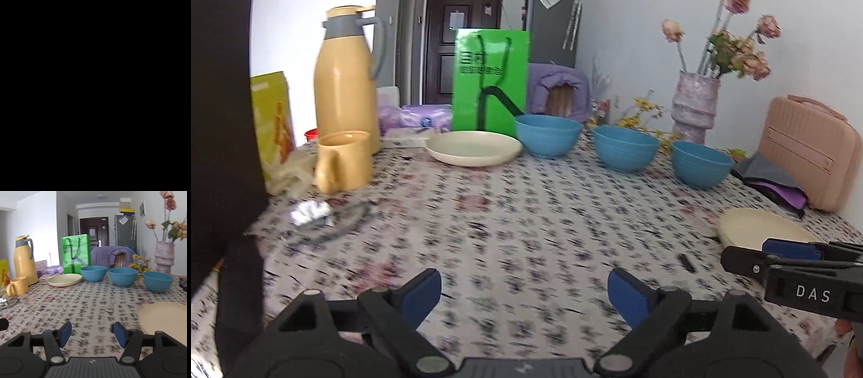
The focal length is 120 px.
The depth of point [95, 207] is 165.6 inches.
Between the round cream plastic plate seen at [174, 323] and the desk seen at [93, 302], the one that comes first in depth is the round cream plastic plate.
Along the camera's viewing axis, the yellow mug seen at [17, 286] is 20.6 inches out.
